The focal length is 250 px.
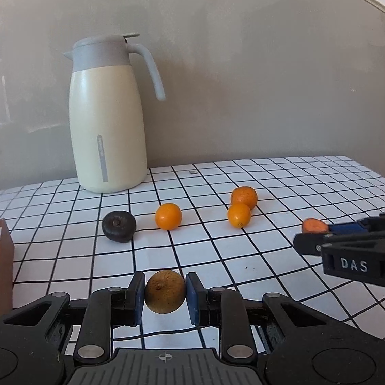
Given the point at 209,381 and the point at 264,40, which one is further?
the point at 264,40

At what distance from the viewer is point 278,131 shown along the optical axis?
605 millimetres

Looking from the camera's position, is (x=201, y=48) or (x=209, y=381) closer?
(x=209, y=381)

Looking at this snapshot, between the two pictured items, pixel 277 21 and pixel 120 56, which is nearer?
pixel 120 56

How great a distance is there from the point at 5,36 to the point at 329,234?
0.649 meters

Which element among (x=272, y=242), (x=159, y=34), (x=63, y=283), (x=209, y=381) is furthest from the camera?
(x=159, y=34)

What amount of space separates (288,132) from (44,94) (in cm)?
57.8

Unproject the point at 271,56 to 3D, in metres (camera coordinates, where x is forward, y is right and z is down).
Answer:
(0.526, 0.193, -0.325)

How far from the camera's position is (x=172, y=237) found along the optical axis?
12.16 inches

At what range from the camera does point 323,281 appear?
234mm

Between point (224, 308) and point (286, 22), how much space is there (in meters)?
0.662

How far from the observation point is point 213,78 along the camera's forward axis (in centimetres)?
52.0

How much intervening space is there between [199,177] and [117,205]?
172 millimetres

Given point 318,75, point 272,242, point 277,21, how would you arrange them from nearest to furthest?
point 272,242
point 277,21
point 318,75

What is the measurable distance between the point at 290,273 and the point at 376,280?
5.75 inches

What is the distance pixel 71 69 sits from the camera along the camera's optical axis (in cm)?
43.8

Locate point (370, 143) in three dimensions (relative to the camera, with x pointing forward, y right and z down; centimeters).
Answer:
(69.8, 60.4, -18.1)

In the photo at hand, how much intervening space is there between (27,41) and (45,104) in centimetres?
15.7

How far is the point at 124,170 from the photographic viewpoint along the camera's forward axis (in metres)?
0.417

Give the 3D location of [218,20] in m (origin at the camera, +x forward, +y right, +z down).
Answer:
(0.468, 0.067, -0.382)

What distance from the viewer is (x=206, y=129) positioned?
560 mm

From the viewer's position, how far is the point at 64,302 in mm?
79

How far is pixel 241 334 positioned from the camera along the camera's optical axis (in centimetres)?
6.7
